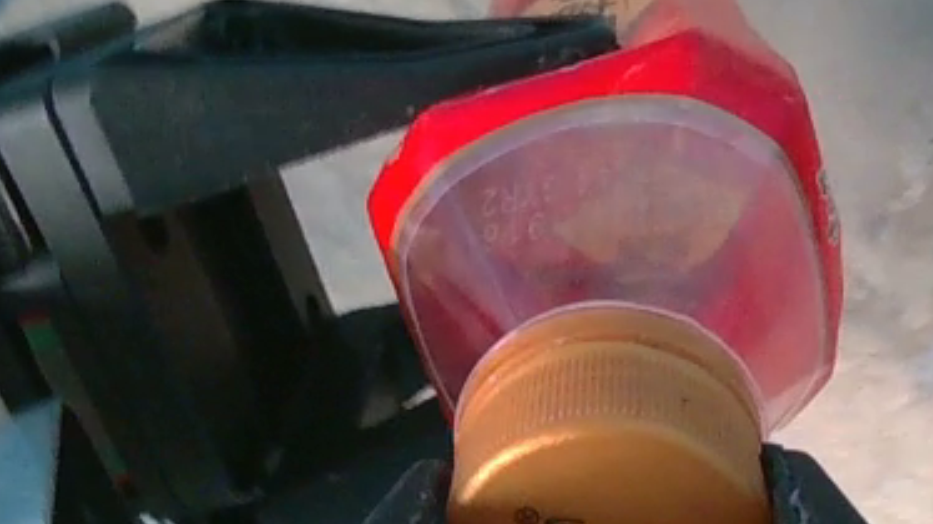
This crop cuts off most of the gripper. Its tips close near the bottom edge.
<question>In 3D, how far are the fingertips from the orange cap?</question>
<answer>0.5in</answer>
